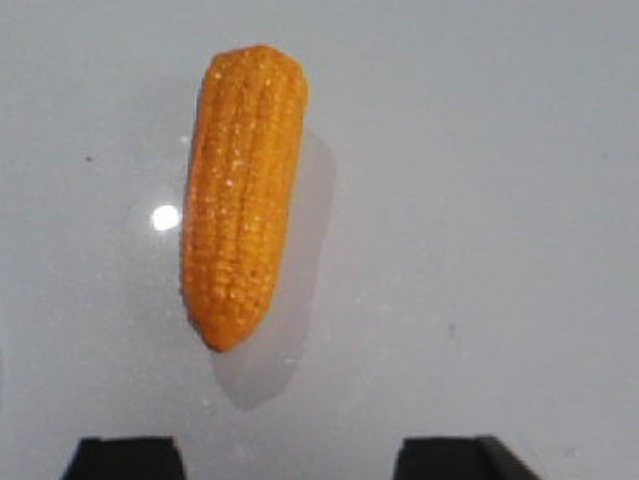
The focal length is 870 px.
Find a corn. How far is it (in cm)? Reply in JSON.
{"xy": [252, 94], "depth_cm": 35.9}
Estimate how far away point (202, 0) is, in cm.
44.5
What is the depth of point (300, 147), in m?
0.37
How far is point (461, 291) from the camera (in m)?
0.36
